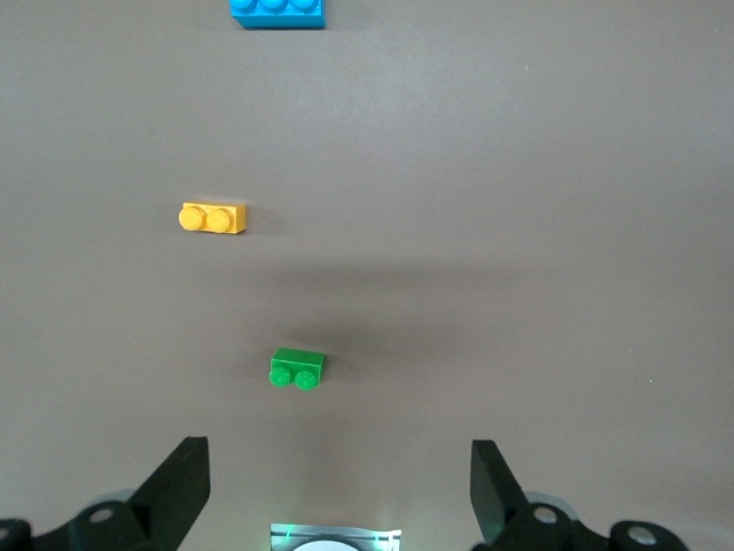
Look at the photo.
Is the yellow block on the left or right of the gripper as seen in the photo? left
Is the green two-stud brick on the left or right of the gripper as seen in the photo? left
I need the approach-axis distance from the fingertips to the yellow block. about 34.4 cm
